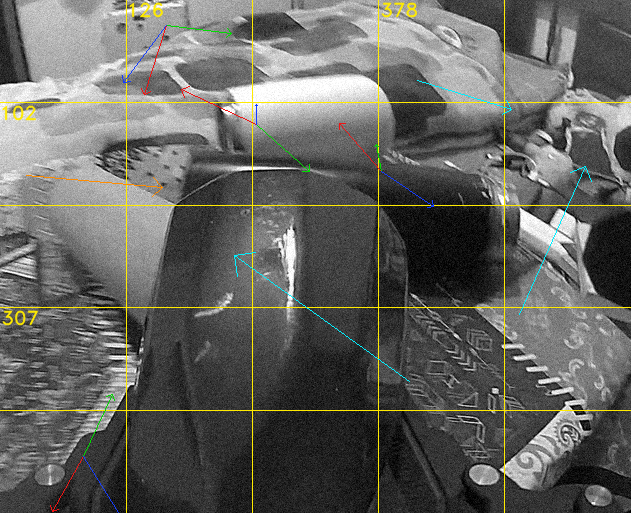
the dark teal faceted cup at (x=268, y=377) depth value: 74 millimetres
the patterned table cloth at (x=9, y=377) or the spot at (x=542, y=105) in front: The patterned table cloth at (x=9, y=377)
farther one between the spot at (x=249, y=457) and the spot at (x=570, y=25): The spot at (x=570, y=25)
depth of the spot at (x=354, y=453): 77 millimetres
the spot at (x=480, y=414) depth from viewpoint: 181 millimetres
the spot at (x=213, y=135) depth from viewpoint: 578 millimetres
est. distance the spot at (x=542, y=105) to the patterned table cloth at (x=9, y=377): 1278 millimetres
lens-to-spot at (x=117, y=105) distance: 540 millimetres
